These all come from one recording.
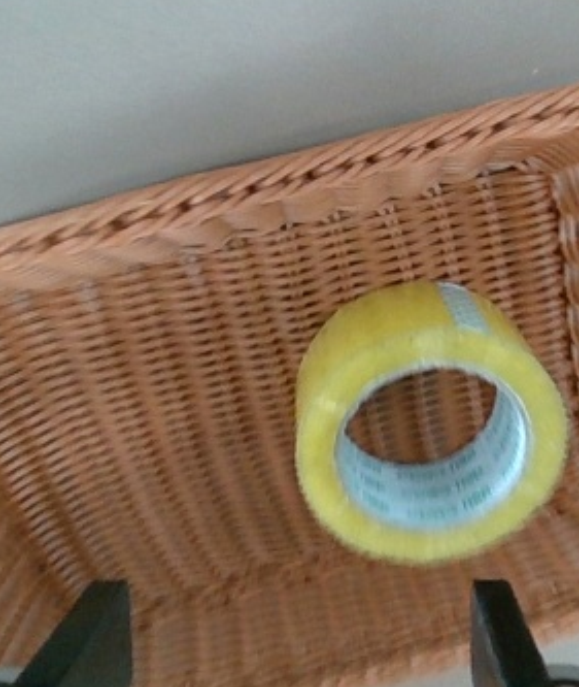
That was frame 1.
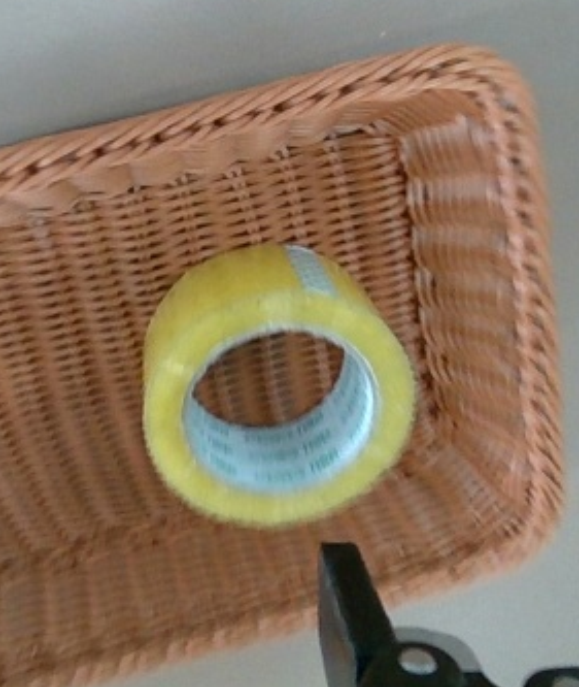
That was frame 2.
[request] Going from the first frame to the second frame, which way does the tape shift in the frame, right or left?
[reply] Left
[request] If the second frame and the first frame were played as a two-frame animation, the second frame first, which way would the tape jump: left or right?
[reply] Right
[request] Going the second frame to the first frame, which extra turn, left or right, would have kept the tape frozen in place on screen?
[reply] Right
